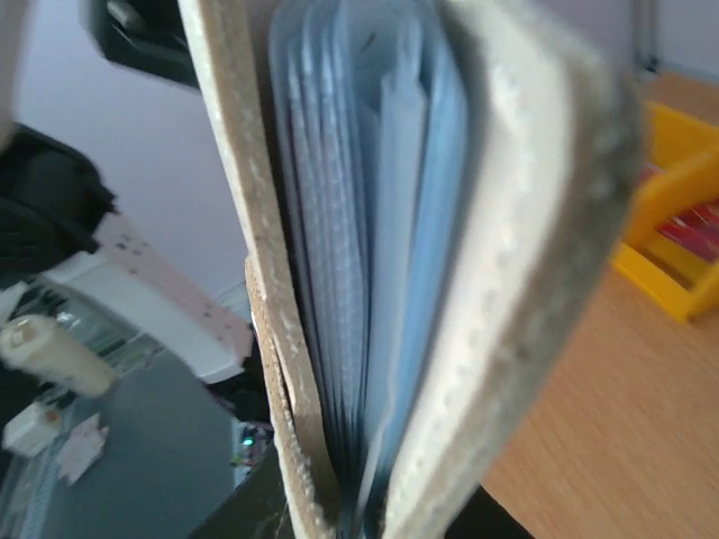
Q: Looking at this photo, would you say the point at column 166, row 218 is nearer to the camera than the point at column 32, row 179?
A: No.
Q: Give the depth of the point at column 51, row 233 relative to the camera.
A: Estimated at 0.306 meters.
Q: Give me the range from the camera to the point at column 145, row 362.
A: The depth is 0.793 meters.
